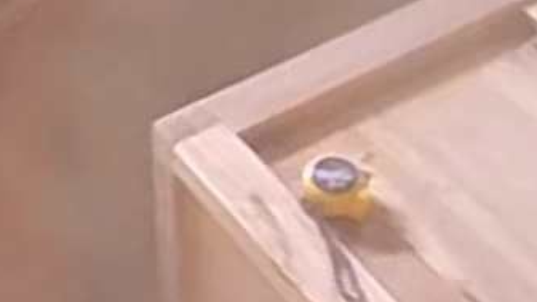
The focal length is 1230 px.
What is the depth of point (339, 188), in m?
1.103
